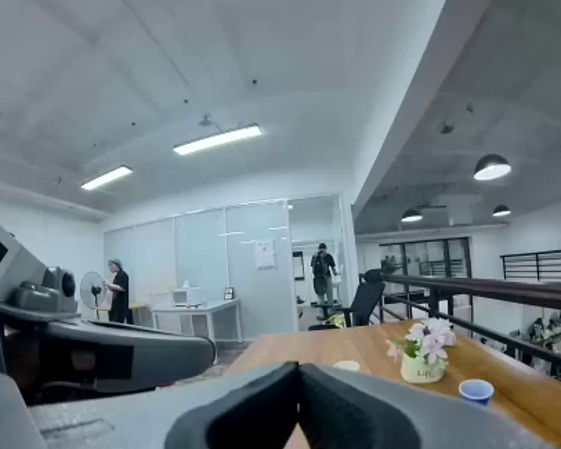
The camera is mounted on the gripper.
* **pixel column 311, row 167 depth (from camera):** 3703 mm.
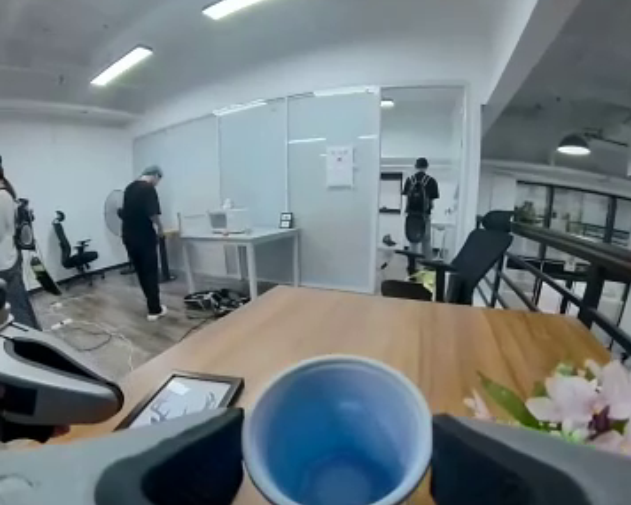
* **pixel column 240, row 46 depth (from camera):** 3245 mm.
